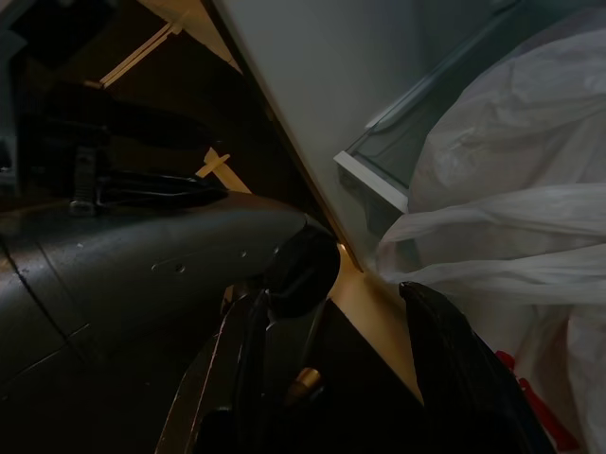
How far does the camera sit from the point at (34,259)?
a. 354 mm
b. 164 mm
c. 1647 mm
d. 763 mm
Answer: b
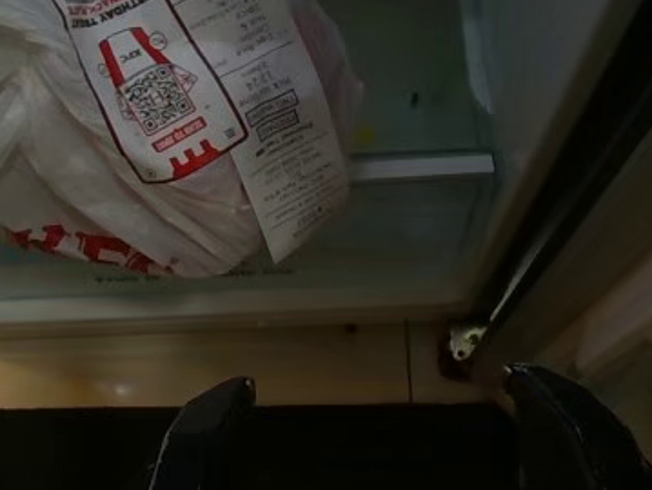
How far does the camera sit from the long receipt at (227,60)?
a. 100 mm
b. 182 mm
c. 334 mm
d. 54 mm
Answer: c
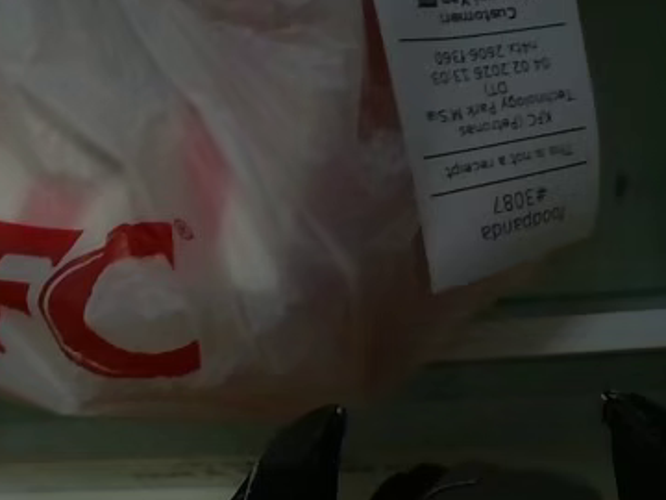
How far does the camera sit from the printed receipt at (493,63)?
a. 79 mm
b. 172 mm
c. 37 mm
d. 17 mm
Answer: b
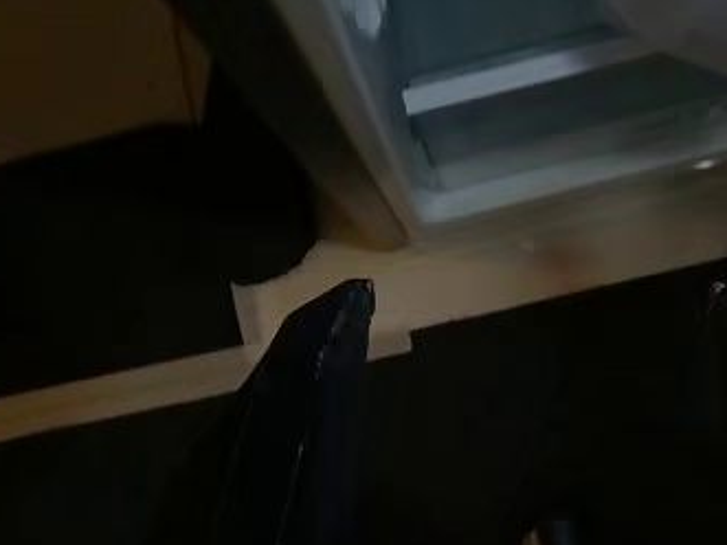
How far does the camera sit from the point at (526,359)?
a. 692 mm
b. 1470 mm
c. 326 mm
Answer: a
